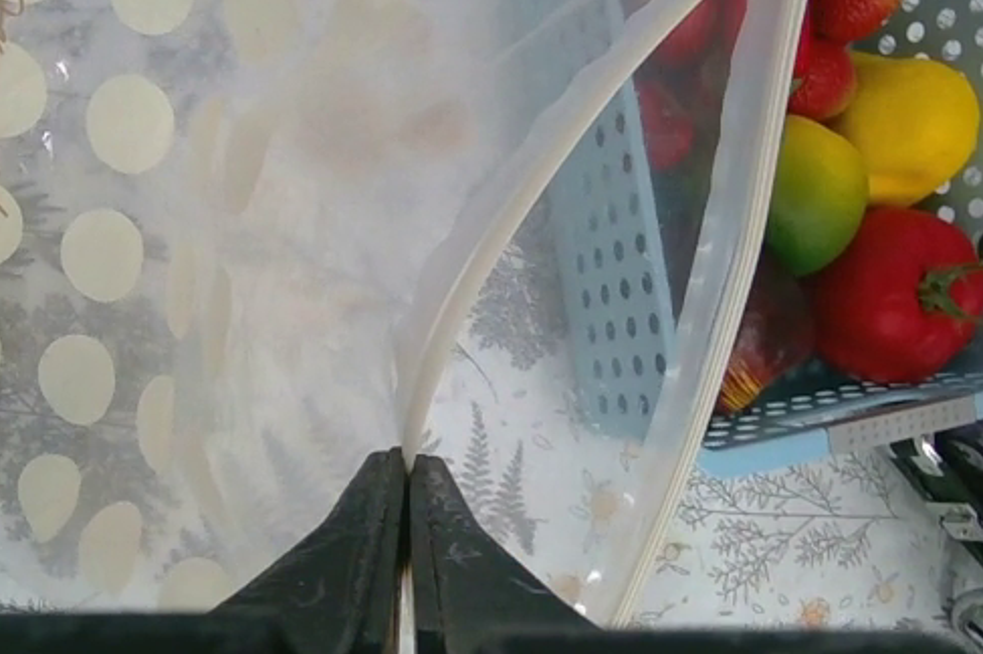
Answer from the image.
width across the food @ column 897, row 299: 8.0 cm.
the food @ column 897, row 299 depth estimate: 36.9 cm.
depth reading for the lemon @ column 909, row 122: 36.6 cm.
